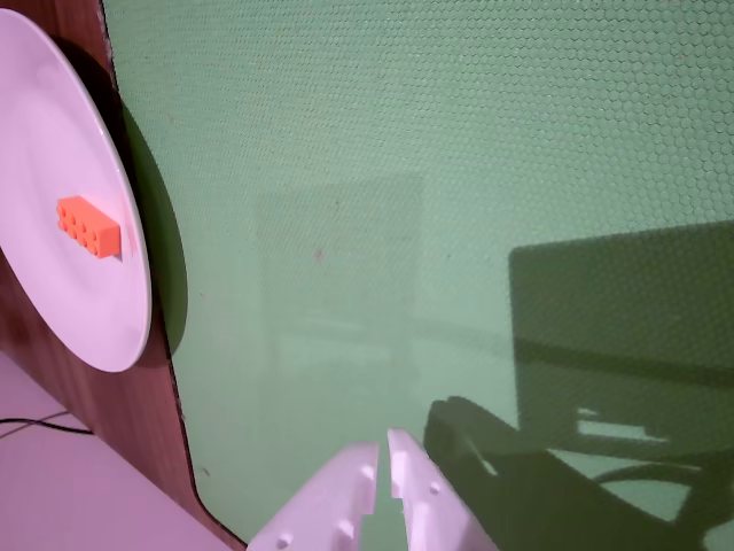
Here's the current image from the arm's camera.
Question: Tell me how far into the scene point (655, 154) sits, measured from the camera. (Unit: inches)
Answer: 3.2 in from the camera.

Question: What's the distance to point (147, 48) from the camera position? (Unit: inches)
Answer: Maybe 6.3 in.

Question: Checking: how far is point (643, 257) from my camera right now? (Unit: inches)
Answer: 3.4 in, roughly.

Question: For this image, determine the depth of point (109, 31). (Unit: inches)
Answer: Looks like 6.8 in.

